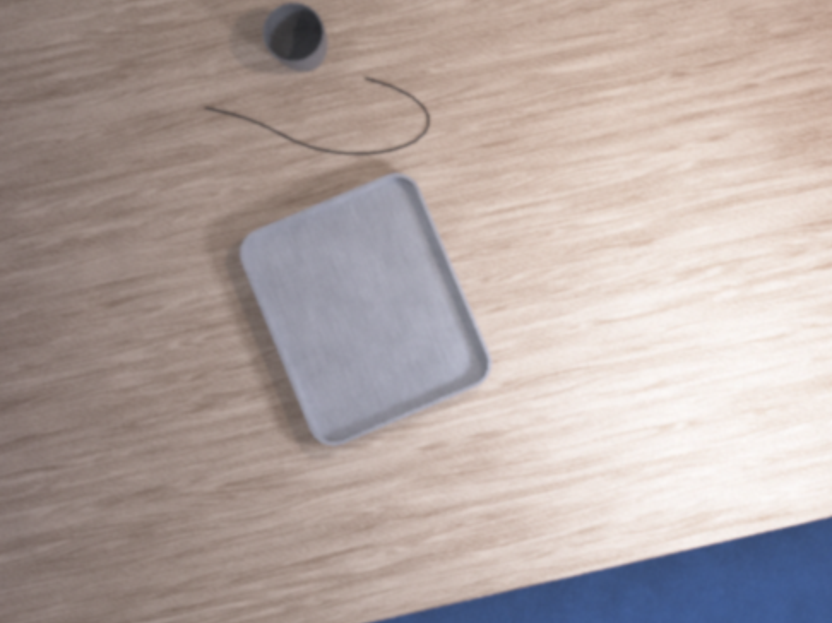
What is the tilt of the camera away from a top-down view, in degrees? 5°
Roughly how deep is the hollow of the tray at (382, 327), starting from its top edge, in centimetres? 2.5cm
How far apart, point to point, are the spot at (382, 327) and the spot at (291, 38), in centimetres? 42.0cm
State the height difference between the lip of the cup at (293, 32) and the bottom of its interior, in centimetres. 6.4cm
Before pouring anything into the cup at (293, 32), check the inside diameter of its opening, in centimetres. 7.6cm
